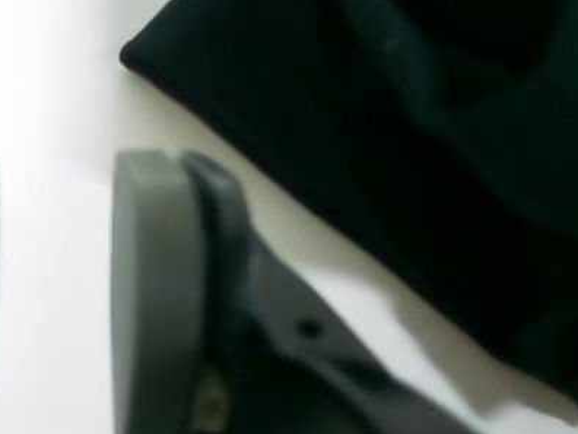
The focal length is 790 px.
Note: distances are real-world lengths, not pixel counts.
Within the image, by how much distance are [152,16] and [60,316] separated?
0.295ft

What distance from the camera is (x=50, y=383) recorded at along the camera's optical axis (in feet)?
0.616

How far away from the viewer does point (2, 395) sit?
18.4 cm

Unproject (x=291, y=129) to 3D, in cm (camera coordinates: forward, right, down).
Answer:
(22.4, -0.1, -2.4)

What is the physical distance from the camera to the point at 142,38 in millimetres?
220

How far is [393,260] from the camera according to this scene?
22.1 cm

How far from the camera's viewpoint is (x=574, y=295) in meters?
0.222

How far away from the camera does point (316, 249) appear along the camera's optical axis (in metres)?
0.221

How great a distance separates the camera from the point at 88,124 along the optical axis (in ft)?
0.693

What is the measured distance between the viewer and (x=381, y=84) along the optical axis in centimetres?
23.1

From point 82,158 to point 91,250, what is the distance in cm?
2.6

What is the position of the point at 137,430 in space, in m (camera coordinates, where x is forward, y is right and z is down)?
(0.092, -0.018, 0.025)

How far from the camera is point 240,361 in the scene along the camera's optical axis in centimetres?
9.0

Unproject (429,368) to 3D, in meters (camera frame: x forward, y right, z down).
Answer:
(0.217, 0.034, 0.039)
